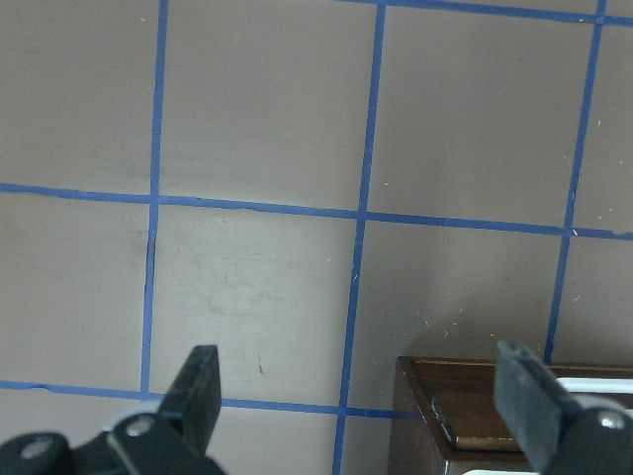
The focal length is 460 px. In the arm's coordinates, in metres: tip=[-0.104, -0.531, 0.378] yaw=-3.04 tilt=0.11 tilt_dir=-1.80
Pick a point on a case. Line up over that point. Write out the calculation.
Case: at (475, 417)
Where the gripper would land: (330, 237)
Error right in the picture ≈ 0.120 m
Error up in the picture ≈ -0.145 m
Picture right, in the arm's axes = (cos(yaw), sin(yaw)) = (cos(-3.04), sin(-3.04)) = (-0.995, -0.101)
Picture up, in the arm's axes = (-sin(yaw), cos(yaw)) = (0.101, -0.995)
Move = error right × picture right + error up × picture up = 0.120 × (-0.995, -0.101) + (-0.145) × (0.101, -0.995) = (-0.134, 0.132) m
New position = tip + move = (-0.104, -0.531) + (-0.134, 0.132) = (-0.238, -0.399) m
Length of the move = √((-0.134)² + 0.132²) = 0.188 m
Lined up before the move (within 0.02 m)? 0.188 ≥ 0.02, so no
